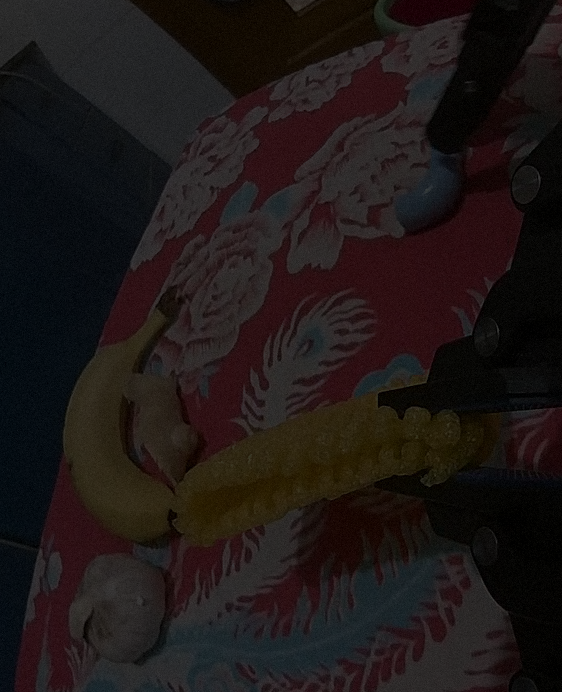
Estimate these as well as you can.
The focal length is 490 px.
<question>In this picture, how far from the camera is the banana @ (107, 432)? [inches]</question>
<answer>10.5</answer>
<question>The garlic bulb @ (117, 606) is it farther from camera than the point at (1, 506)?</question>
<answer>no</answer>
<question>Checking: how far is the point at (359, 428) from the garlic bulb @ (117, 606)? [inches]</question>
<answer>6.2</answer>
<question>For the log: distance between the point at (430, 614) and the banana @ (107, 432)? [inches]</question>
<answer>8.0</answer>
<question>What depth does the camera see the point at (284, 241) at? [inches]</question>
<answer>11.3</answer>
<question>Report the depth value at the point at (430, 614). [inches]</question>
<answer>5.5</answer>
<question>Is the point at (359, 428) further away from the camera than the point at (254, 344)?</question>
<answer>no</answer>
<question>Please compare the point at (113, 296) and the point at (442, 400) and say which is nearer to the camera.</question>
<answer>point at (442, 400)</answer>
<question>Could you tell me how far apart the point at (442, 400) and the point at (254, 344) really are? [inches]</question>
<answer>6.9</answer>
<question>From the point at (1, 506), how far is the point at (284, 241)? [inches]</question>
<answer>14.8</answer>
